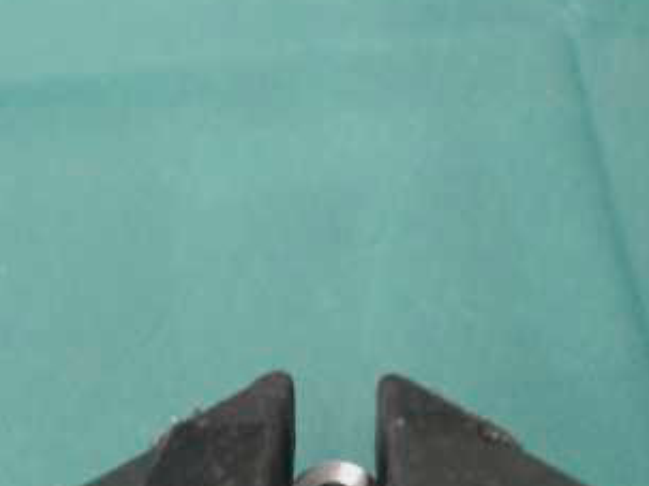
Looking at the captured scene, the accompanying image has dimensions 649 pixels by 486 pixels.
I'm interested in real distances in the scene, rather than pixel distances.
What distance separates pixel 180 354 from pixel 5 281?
4.3 cm

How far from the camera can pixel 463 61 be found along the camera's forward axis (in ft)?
1.096

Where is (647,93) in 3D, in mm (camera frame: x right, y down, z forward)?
(75, -35, 328)

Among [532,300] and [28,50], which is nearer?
[532,300]

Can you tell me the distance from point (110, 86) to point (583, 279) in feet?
0.390

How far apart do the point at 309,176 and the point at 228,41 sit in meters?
0.045

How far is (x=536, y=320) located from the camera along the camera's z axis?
0.965 ft

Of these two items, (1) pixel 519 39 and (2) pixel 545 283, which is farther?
(1) pixel 519 39

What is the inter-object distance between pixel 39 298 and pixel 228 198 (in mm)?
47

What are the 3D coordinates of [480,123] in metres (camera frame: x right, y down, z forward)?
(0.036, -0.027, 0.324)

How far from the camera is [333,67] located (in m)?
0.334

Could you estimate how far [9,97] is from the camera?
32.9cm

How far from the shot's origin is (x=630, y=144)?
1.050 ft

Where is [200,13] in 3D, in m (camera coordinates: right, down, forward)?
(-0.030, -0.055, 0.343)

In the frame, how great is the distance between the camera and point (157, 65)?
0.334 metres

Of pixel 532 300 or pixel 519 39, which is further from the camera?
pixel 519 39

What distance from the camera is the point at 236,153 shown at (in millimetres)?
320

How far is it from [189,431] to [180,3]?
0.229m

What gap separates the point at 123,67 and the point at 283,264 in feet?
0.222

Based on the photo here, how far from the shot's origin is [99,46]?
33.8 cm

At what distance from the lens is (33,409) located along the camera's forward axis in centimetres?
28.3
